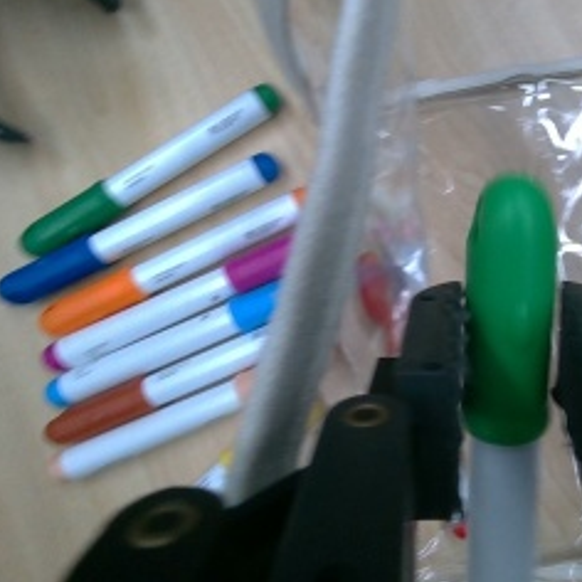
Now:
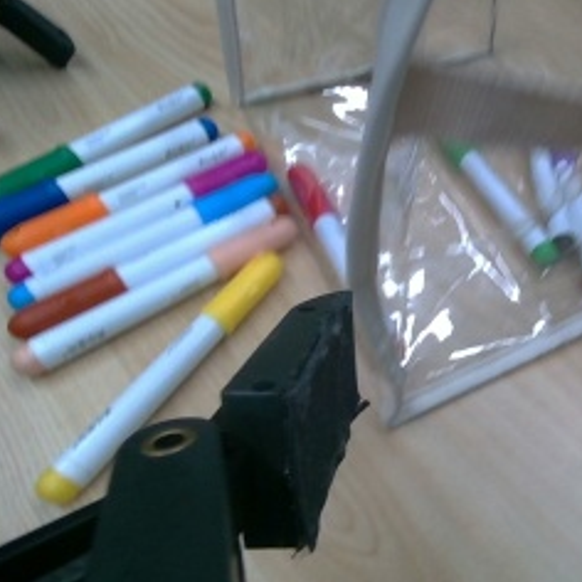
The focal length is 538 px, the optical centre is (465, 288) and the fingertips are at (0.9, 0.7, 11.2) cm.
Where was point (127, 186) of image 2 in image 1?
[165, 259]
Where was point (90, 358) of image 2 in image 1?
[122, 468]
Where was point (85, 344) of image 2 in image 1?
[113, 461]
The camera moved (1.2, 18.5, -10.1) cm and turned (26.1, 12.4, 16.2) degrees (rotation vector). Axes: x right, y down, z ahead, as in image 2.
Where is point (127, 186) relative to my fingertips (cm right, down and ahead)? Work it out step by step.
In image 1: (165, 259)
Lens distortion: small
With the camera's turn undone = (165, 259) rotated by (-26.1, -12.4, -16.2) degrees = (-25, 673)
Parallax in y = 673 - 186 = 487 px
Pixels from centre = 673 - 288 = 385 px
Depth = (focal length * move down - pixels from centre * move ahead) / parallax = (538 * 18.5 - 385 * (-10.1)) / 487 = (9953 - (-3888.5)) / 487 = 13841.5 / 487 = 28.4 cm
Right of the camera ≈ -18.1 cm
Down from the camera ≈ -5.4 cm
Offset = (right, down, depth) - fingertips = (-18.1, -5.4, 28.4) - (0.9, 0.7, 11.2) = (-19.0, -6.1, 17.2) cm
If I closed now, would that point be between the fingertips? no
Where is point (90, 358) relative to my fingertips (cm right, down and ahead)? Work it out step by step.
In image 1: (122, 468)
Lens distortion: small
With the camera's turn undone = (122, 468) rotated by (-26.1, -12.4, -16.2) degrees = (-132, 1123)
Parallax in y = 1123 - 358 = 765 px
Pixels from centre = 1123 - 288 = 835 px
Depth = (focal length * move down - pixels from centre * move ahead) / parallax = (538 * 18.5 - 835 * (-10.1)) / 765 = (9953 - (-8433.5)) / 765 = 18386.5 / 765 = 24.0 cm
Right of the camera ≈ -16.9 cm
Down from the camera ≈ 3.2 cm
Offset = (right, down, depth) - fingertips = (-16.9, 3.2, 24.0) - (0.9, 0.7, 11.2) = (-17.8, 2.5, 12.8) cm
If I closed now, would that point be between the fingertips? no
